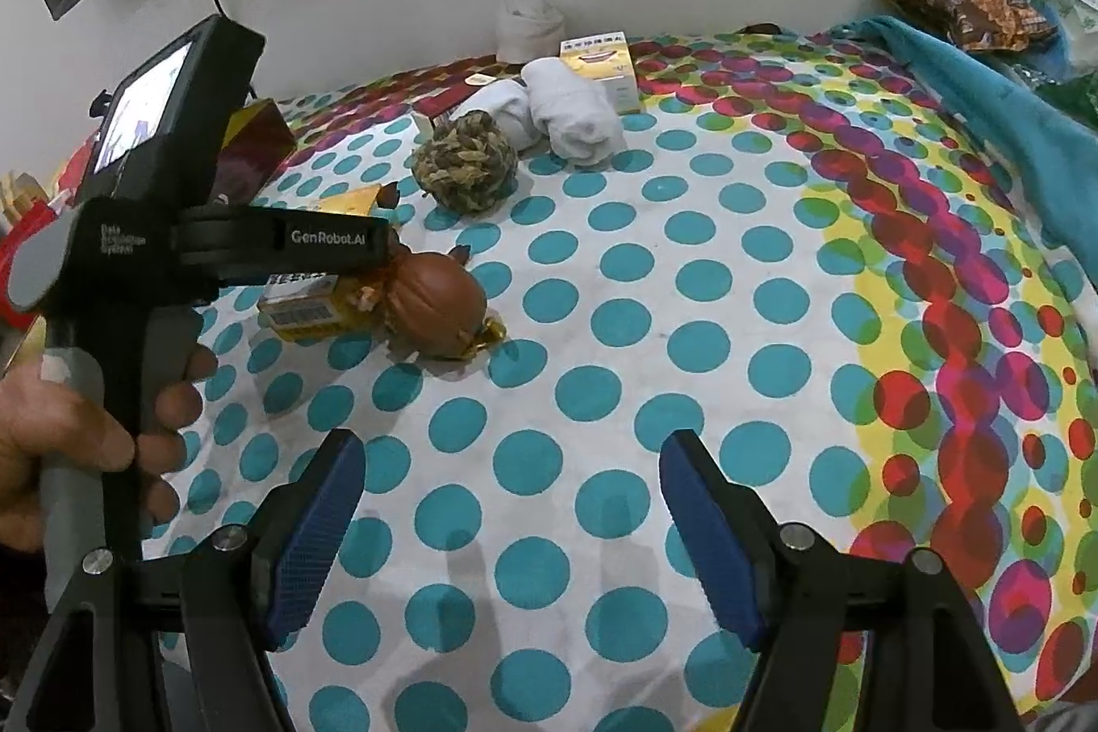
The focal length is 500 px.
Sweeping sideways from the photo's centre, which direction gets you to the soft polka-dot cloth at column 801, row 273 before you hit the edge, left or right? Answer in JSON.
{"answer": "right"}
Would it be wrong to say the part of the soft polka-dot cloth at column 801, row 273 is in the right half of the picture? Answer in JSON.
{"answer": "no"}
